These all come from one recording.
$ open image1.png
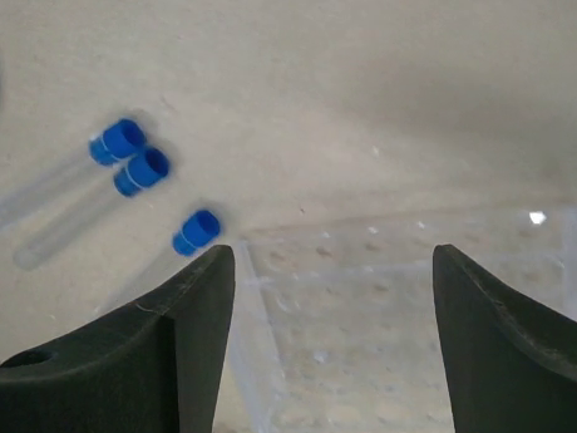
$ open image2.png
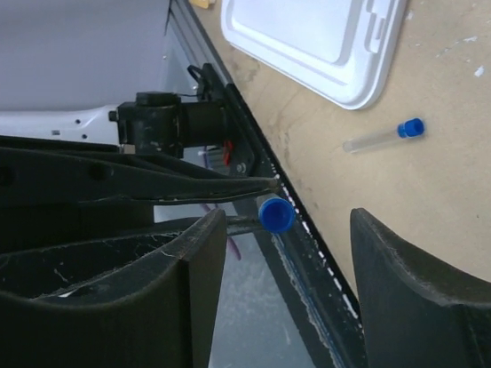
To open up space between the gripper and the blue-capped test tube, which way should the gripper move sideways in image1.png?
Right.
